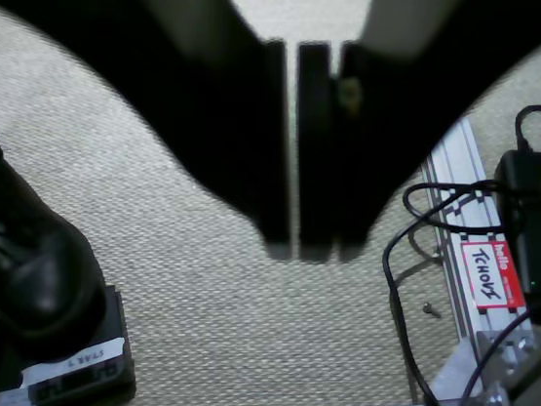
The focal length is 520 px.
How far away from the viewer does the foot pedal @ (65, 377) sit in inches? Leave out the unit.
20.7
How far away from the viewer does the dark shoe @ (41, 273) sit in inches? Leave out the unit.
22.0
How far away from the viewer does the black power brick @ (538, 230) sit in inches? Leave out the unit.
23.9
